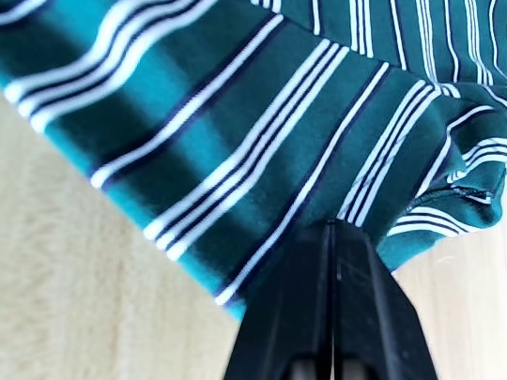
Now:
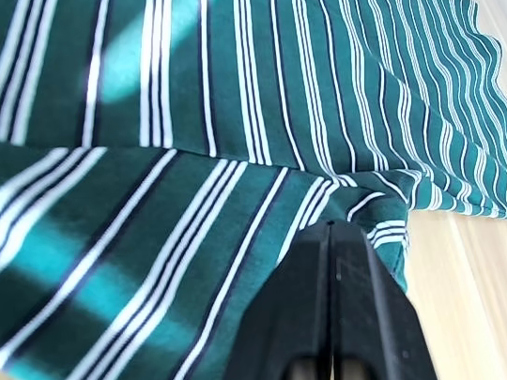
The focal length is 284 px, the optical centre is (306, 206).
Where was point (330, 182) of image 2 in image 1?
[432, 88]
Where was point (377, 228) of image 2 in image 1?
[479, 146]
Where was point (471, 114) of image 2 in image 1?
out of view
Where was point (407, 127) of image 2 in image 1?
out of view
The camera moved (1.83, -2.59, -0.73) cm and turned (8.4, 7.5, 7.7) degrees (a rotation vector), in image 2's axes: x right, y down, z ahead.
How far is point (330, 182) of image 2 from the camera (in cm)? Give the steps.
In image 1: (432, 88)
Lens distortion: small
With the camera's turn undone = (432, 88) rotated by (-8.4, -7.5, -7.7) degrees = (372, 126)
Parallax in y = 126 - 182 = -56 px
Pixels from centre = 126 - 206 = -80 px
Depth = (focal length * move down - pixels from centre * move ahead) / parallax = (284 * (-2.59) - (-80) * (-0.73)) / (-56) = (-735.56 - 58.4) / (-56) = -793.96 / (-56) = 14.2 cm
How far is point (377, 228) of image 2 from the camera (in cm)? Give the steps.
In image 1: (479, 146)
Lens distortion: small
With the camera's turn undone = (479, 146) rotated by (-8.4, -7.5, -7.7) degrees = (422, 173)
Parallax in y = 173 - 228 = -55 px
Pixels from centre = 173 - 206 = -33 px
Depth = (focal length * move down - pixels from centre * move ahead) / parallax = (284 * (-2.59) - (-33) * (-0.73)) / (-55) = (-735.56 - 24.09) / (-55) = -759.65 / (-55) = 13.8 cm
